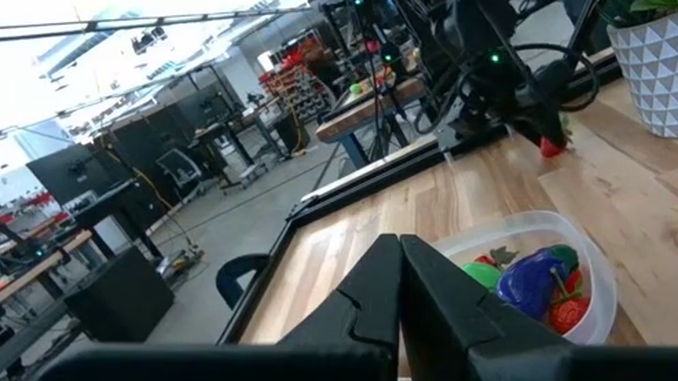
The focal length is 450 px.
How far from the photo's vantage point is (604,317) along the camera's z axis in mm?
256

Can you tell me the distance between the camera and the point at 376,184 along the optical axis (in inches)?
32.82

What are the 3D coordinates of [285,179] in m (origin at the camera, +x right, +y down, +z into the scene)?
(-0.619, -0.131, 5.271)

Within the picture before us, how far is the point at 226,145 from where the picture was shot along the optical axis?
5705 millimetres

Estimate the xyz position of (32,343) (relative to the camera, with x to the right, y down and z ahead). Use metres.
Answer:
(-2.356, 1.174, 3.571)

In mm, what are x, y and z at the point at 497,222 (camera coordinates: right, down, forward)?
(145, 29, 401)

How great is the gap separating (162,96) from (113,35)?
89.9cm

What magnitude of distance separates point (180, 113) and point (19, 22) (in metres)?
1.774

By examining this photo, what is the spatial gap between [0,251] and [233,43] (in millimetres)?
3348

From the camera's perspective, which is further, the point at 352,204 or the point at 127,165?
the point at 127,165

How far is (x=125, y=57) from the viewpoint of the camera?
5.484 m

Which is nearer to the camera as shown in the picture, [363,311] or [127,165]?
[363,311]

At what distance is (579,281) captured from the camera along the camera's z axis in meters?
0.296

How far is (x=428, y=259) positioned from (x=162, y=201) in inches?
220.71

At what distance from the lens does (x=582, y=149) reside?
0.527 metres

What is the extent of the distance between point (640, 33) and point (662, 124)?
103 mm

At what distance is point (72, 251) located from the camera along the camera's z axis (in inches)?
145.96

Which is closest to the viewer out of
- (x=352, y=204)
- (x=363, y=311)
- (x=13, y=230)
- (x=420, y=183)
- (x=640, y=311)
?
(x=363, y=311)

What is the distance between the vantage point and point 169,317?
375.3 centimetres

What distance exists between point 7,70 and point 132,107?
123.8cm

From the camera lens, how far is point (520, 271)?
0.307 meters

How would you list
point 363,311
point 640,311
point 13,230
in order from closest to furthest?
point 363,311
point 640,311
point 13,230

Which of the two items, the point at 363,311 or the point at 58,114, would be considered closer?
the point at 363,311
